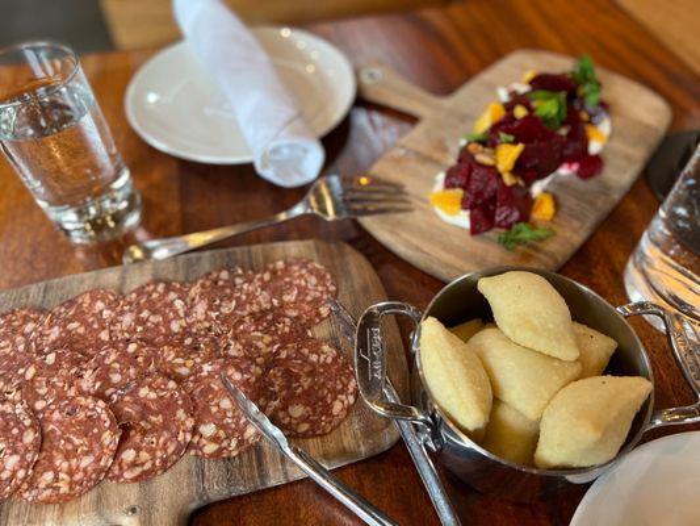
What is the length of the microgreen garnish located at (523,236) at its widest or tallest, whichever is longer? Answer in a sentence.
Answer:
It's 1.3 in long.
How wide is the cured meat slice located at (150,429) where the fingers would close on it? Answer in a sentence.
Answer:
I'd estimate 2.1 in.
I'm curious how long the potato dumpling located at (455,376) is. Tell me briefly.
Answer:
2.1 in.
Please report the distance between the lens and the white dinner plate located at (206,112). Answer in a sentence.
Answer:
It's 22.8 in away.
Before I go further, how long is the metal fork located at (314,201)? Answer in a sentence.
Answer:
It comes to about 7.0 in.
